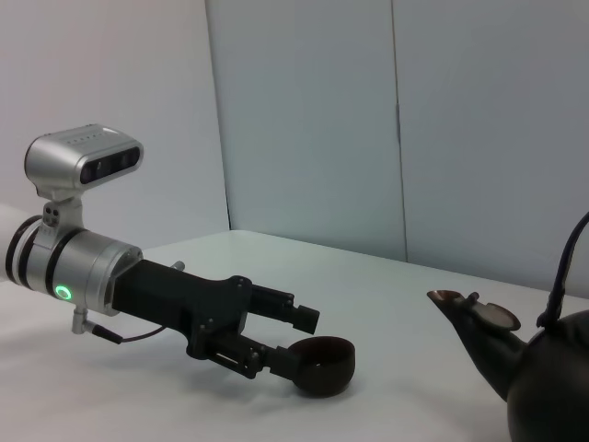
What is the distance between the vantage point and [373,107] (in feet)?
2.424

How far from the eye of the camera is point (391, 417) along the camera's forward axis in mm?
371

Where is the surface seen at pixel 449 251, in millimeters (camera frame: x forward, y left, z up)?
(697, -186, -37)

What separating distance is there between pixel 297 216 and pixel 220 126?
236 mm

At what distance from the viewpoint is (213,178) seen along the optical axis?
39.46 inches

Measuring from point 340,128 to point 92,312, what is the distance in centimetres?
40.5

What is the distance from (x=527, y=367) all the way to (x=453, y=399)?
13.0 cm

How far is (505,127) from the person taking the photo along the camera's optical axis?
0.604 meters

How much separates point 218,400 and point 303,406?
0.212 feet

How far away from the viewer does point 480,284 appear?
619 mm

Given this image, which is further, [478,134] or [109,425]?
[478,134]

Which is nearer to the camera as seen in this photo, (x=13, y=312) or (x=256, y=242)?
(x=13, y=312)

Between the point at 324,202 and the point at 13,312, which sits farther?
the point at 324,202

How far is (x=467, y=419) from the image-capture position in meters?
0.361

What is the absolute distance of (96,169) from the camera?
0.405 meters

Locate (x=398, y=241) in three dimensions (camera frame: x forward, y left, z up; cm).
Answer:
(75.8, -13.3, -2.7)

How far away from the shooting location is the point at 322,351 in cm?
43.3

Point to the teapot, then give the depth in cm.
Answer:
[552,388], 24.8 cm

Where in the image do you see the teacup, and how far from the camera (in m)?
[322,366], 0.395 m
